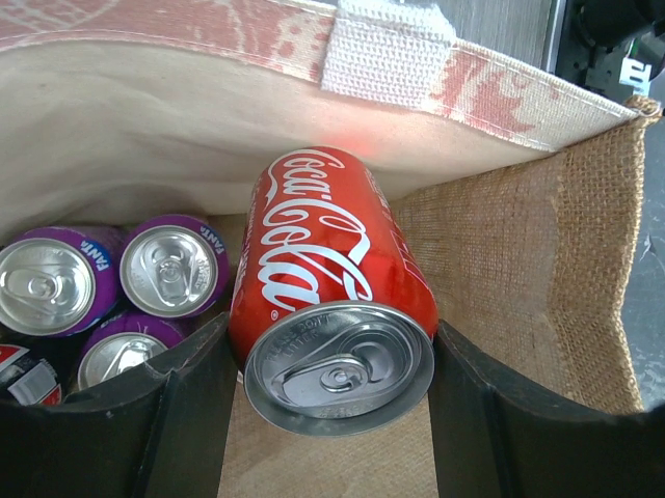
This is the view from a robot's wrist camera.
Give the depth of the dark can near (21, 381) relative to the camera.
=> 1.3 in
Give the depth of the point at (461, 95) relative to the camera.
=> 5.6 in
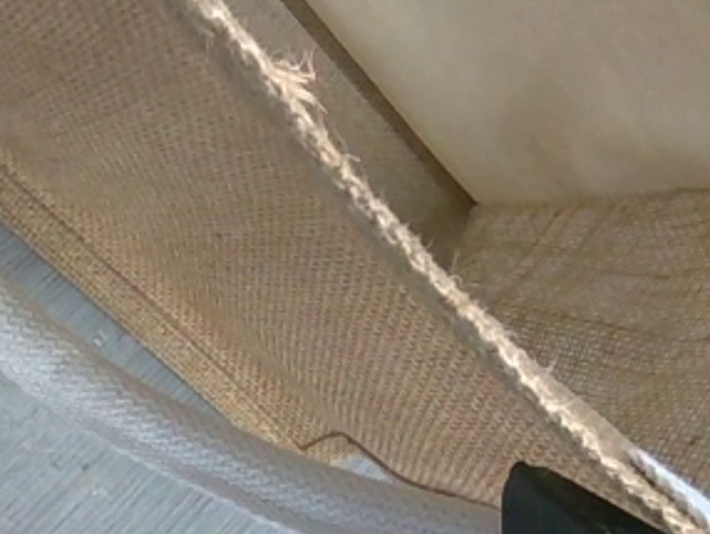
Give the depth of the point at (48, 485) relative to the camera.
=> 12.5 in
Give the depth of the point at (611, 244) relative to the camera.
=> 12.8 in
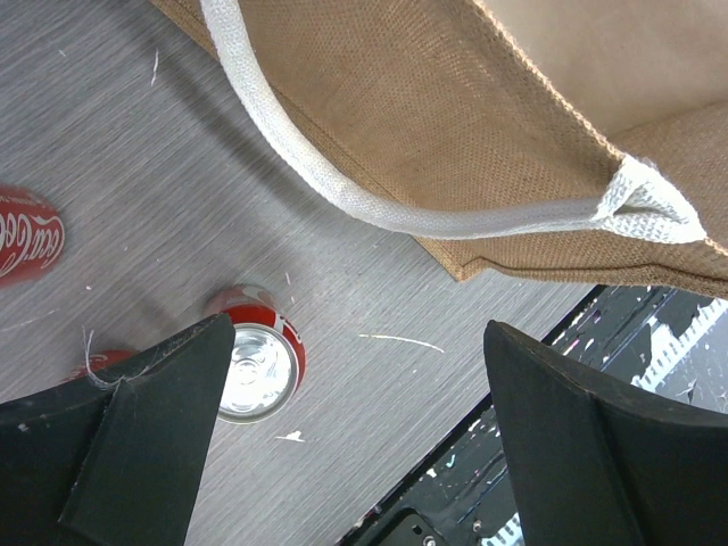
Give the depth of the red can near (256, 366) relative to the camera.
=> 9.1 in
Give the depth of the point at (439, 513) relative to the camera.
=> 15.8 in
